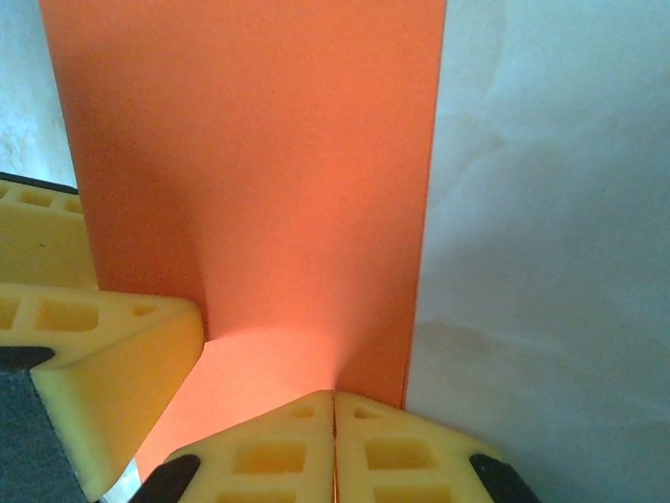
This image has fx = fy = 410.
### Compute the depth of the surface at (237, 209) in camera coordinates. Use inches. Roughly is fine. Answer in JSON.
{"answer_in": 3}

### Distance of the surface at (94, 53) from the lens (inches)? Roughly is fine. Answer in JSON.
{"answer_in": 3}

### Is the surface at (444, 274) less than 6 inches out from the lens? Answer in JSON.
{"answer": true}

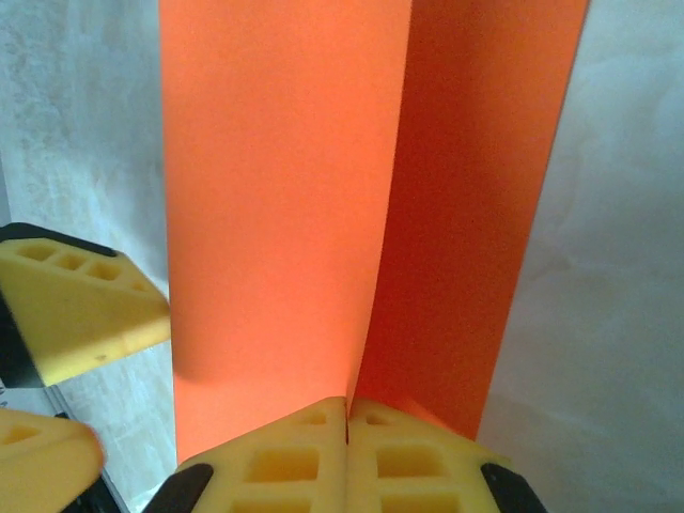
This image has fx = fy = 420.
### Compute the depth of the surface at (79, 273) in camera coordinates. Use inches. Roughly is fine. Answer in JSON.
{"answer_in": 6}

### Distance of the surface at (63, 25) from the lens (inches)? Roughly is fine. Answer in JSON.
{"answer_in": 10}

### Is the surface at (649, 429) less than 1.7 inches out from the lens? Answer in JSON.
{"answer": false}

